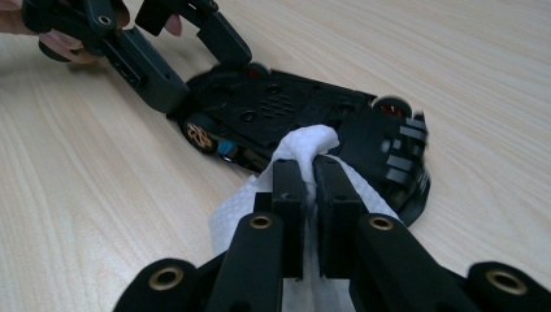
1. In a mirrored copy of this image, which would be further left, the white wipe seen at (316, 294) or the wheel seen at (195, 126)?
The white wipe.
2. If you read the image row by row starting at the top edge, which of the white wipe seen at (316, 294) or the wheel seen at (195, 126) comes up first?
The wheel.
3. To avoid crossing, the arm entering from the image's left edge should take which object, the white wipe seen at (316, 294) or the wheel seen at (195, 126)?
The wheel.
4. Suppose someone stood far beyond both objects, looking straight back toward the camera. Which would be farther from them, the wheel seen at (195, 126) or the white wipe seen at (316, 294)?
The white wipe.
